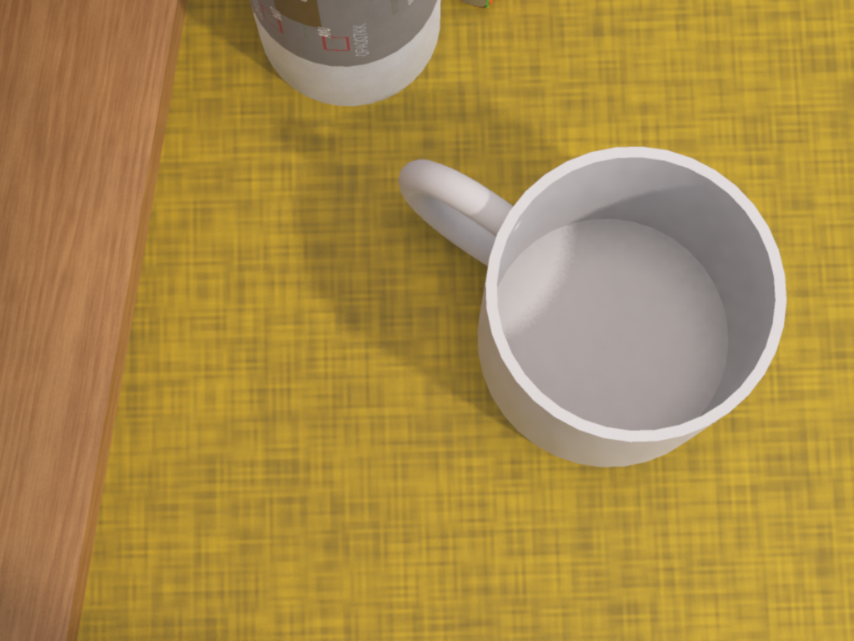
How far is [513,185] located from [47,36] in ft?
0.514

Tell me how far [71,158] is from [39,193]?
15 mm

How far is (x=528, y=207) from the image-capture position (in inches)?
18.31

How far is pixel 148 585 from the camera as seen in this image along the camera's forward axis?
0.520 m

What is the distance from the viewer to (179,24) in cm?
54.5

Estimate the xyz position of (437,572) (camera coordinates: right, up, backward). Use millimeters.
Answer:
(3, -78, -520)

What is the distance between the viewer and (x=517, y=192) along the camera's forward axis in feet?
1.777

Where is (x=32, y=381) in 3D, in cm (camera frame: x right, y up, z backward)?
(-12.1, -1.9, -51.4)

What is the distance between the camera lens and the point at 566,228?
53.5 cm

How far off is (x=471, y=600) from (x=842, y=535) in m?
0.118

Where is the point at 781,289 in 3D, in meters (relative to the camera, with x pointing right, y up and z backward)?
(0.097, 0.009, -0.458)

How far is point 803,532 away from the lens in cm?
52.2

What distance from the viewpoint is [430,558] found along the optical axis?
0.521 metres

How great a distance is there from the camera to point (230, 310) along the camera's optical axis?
0.535m

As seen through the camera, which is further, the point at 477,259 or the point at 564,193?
the point at 477,259

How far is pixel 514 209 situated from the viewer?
0.462 metres

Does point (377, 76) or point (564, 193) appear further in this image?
point (377, 76)

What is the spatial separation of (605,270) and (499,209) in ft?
0.241

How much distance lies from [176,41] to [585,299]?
0.514ft
